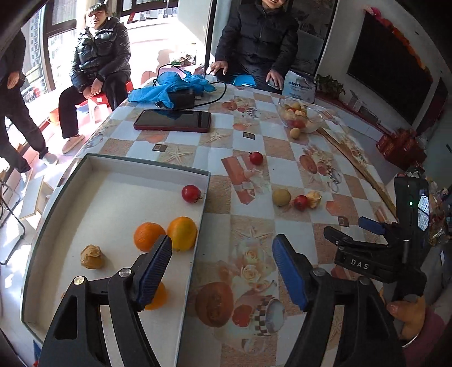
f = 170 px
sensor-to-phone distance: 32.6 cm
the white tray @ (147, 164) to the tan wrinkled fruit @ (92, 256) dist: 14.0 cm
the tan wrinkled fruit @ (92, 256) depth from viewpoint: 13.9 cm
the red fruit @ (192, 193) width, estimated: 2.4 cm
